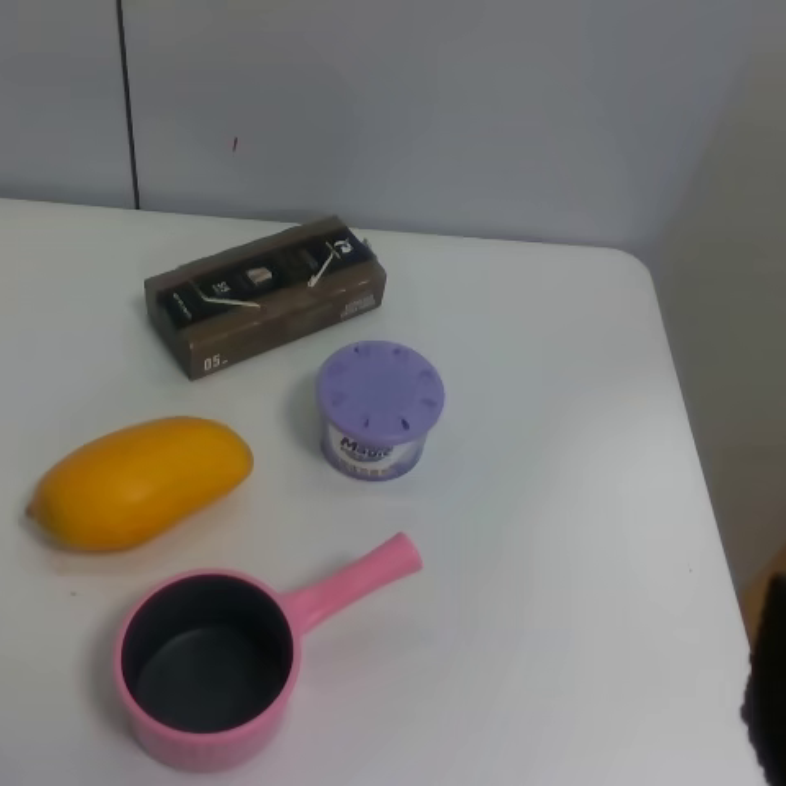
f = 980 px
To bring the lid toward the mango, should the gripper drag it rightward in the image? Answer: no
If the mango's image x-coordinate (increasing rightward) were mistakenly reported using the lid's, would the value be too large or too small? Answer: too large
